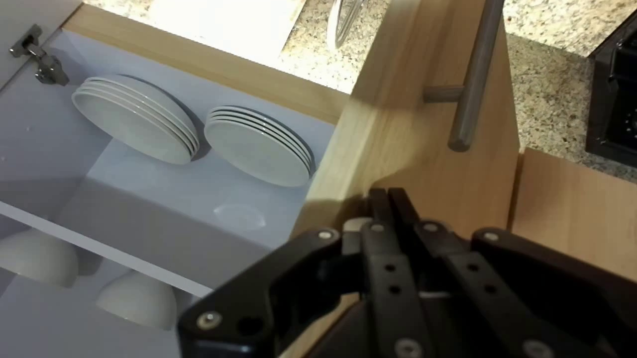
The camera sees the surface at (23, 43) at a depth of 58.1 cm.
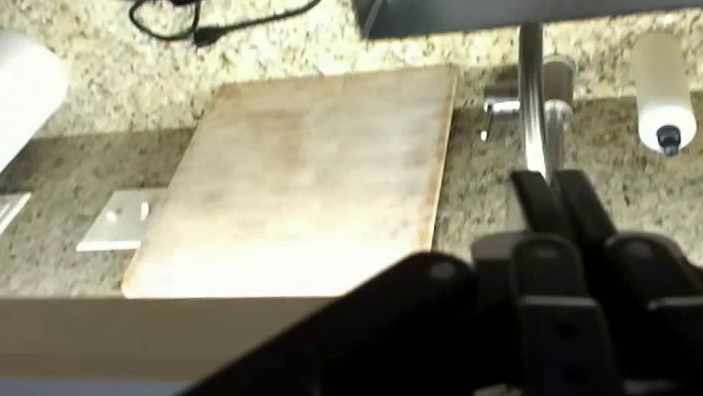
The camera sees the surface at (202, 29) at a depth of 108.2 cm.
